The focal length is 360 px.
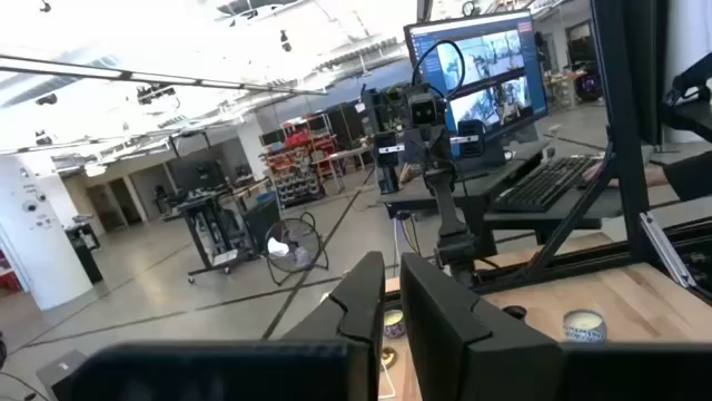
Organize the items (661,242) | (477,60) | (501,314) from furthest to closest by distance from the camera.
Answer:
(477,60) > (661,242) > (501,314)

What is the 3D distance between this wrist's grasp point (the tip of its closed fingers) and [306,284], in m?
2.746

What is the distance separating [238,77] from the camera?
13.969 ft

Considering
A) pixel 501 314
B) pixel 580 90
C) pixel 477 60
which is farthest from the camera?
pixel 580 90

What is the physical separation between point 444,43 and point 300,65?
3818 millimetres

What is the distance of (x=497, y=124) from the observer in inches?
39.89

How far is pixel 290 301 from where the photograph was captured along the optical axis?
8.517ft

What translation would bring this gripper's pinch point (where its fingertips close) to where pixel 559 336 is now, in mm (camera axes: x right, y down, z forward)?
(302, 189, 447)

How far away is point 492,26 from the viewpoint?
100.5 centimetres

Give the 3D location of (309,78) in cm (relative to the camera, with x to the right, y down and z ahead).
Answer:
(-60.4, -154.0, 444.3)

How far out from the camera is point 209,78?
4.023 m

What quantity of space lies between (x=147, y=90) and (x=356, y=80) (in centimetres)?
251.9

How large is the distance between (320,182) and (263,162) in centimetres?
76.6

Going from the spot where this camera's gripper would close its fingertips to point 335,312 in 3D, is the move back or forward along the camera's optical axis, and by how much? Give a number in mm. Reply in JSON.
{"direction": "back", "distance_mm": 41}

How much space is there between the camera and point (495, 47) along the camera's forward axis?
1009 millimetres

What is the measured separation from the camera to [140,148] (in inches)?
181.89

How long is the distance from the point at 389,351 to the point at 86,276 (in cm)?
465.7

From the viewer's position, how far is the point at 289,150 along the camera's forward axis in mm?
4502

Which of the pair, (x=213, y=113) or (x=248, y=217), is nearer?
(x=248, y=217)

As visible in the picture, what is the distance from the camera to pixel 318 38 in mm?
4307

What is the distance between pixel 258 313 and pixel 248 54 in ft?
10.017

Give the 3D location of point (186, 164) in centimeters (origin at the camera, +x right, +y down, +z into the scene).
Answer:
(-145.0, -32.8, 301.8)

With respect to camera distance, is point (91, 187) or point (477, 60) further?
point (91, 187)

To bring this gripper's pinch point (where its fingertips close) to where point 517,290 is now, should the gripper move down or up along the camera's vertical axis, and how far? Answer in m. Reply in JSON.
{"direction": "down", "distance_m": 0.148}

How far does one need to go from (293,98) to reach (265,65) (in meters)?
0.501

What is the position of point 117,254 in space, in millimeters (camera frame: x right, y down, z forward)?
(-3317, 703, 4906)
